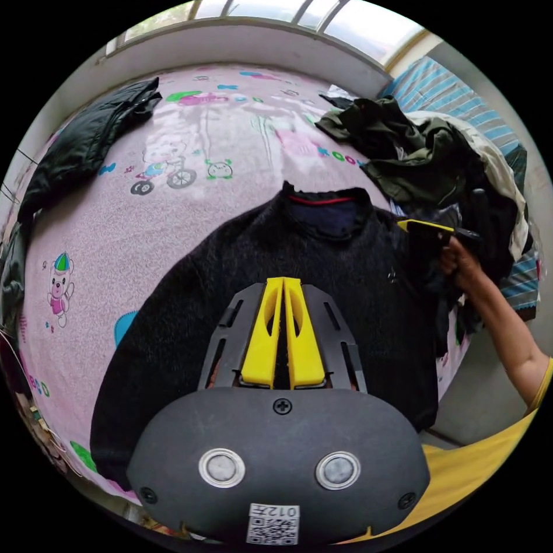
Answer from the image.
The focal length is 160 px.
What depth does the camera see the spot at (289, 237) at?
Roughly 0.246 meters.
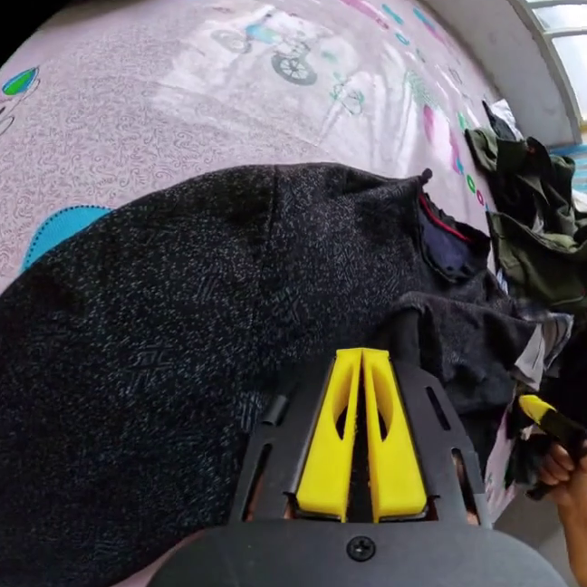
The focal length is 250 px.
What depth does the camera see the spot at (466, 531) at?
Roughly 0.030 meters.
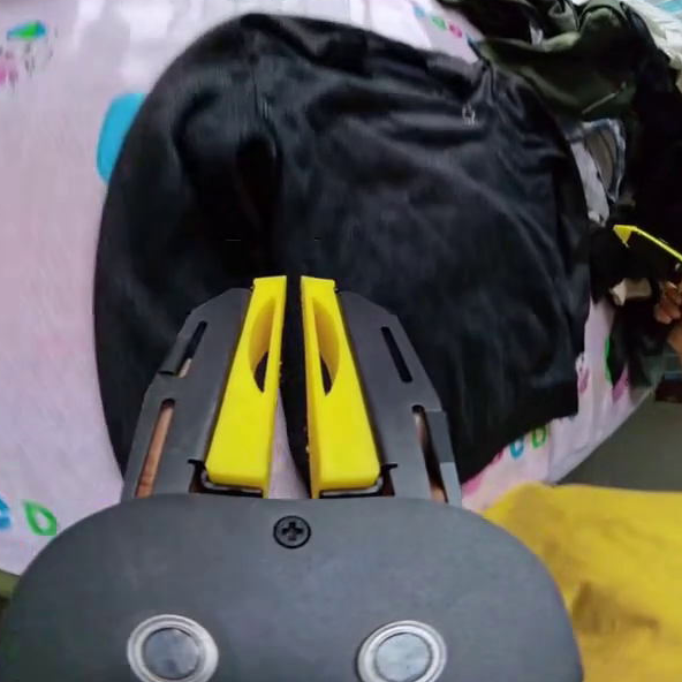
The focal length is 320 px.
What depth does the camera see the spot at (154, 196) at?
Roughly 0.239 meters.
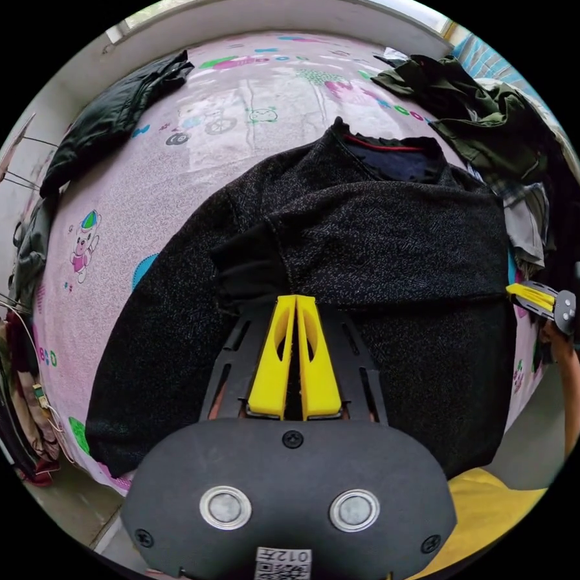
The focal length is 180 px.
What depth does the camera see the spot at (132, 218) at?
Roughly 0.202 meters.
